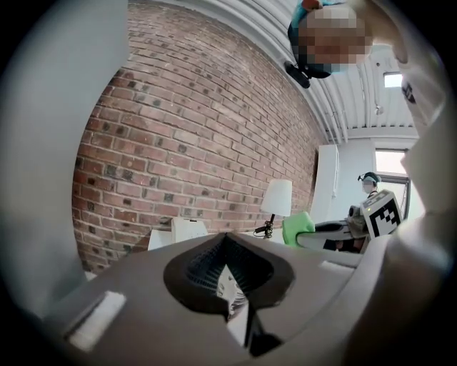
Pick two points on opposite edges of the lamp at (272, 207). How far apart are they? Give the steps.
Real size ≈ 14.6 cm
Edge pixels: (261, 205), (290, 212)
Apparent size = √((290 − 261)² + (212 − 205)²) = 30 px
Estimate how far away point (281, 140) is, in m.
0.86
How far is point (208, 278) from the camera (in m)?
0.07
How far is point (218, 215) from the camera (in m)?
0.60
